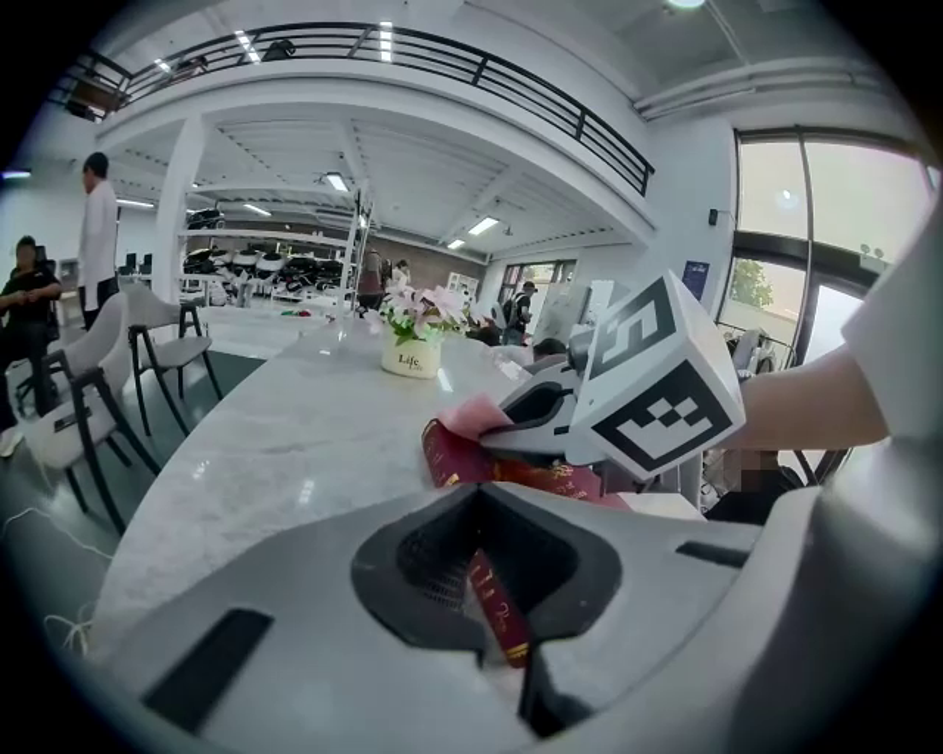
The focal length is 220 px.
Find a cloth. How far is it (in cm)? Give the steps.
Position in the image: (475, 416)
Opposite edges: (465, 400), (482, 435)
Span in pixels = sqrt((482 - 465)^2 + (435 - 400)^2) = 39 px
True span: about 3.7 cm
Distance = focal length * true span / span in pixels = 220 * 3.7 / 39 = 20.9 cm
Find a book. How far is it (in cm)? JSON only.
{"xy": [492, 471], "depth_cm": 18.9}
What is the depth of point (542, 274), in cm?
425.7
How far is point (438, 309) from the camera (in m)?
0.369
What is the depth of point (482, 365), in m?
0.665
